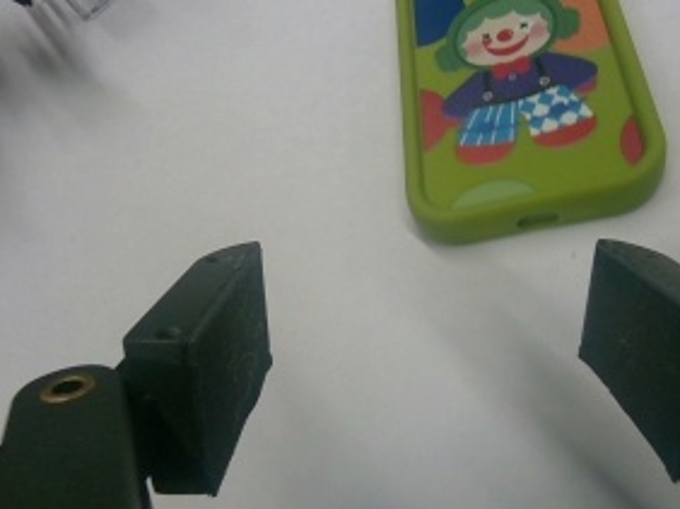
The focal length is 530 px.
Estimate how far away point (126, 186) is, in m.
0.233
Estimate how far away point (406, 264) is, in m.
0.167
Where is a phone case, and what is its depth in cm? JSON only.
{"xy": [534, 133], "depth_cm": 15.9}
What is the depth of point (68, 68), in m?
0.295
